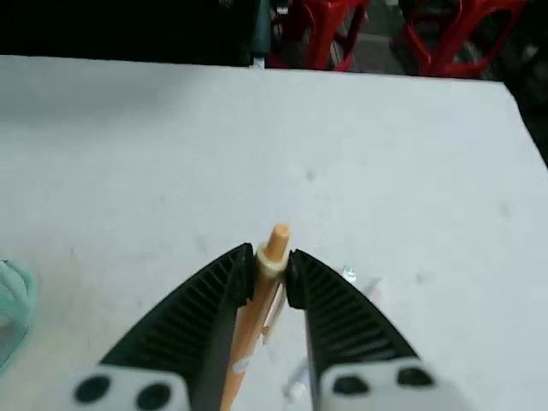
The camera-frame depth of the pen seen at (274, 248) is 0.135 m.
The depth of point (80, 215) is 0.366 m.
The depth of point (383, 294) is 0.389 m.
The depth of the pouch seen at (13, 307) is 0.312 m.
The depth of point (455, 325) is 0.390 m.
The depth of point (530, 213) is 0.484 m.
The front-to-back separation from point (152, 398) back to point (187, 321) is 0.027 m.
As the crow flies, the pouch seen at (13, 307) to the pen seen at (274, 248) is 0.287 m.
